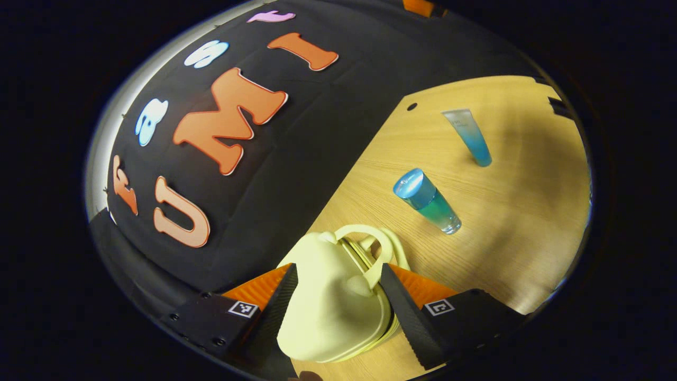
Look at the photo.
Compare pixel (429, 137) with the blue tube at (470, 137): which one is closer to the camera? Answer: The blue tube at (470, 137)
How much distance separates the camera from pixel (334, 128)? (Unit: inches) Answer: ~25.4 in
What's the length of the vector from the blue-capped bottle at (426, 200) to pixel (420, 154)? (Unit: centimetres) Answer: ~31.6 cm
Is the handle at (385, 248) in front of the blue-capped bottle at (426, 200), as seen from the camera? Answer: No
